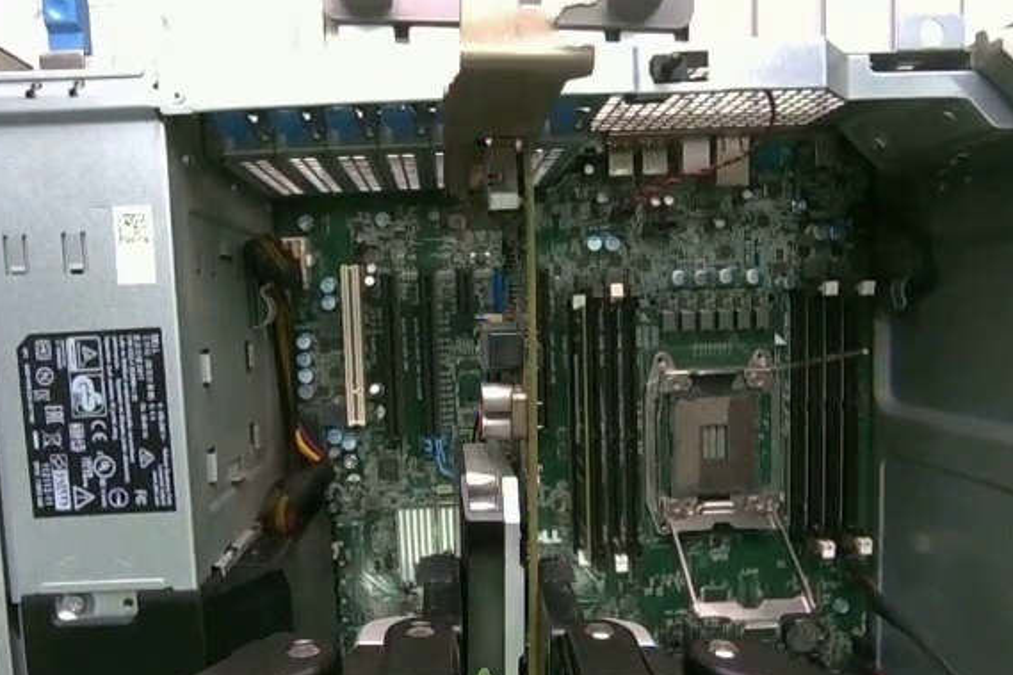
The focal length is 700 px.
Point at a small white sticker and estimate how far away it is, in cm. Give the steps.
Location: (134, 246)
Edges: (132, 205), (136, 283)
Size in the image = sqrt((136 - 132)**2 + (283 - 205)**2) = 78 px
Real size ~ 2.6 cm
Distance = focal length * real size / size in the image = 700 * 2.6 / 78 = 23.3 cm
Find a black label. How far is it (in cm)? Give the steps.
Location: (97, 421)
Edges: (88, 332), (103, 513)
Size in the image = sqrt((103 - 88)**2 + (513 - 332)**2) = 182 px
Real size ~ 6.3 cm
Distance = focal length * real size / size in the image = 700 * 6.3 / 182 = 24.2 cm
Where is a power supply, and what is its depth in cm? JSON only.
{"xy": [86, 193], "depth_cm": 23.4}
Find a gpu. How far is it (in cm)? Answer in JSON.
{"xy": [492, 567], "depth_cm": 13.1}
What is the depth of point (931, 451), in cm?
34.9
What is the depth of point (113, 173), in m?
0.234
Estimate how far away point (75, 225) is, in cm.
23.5
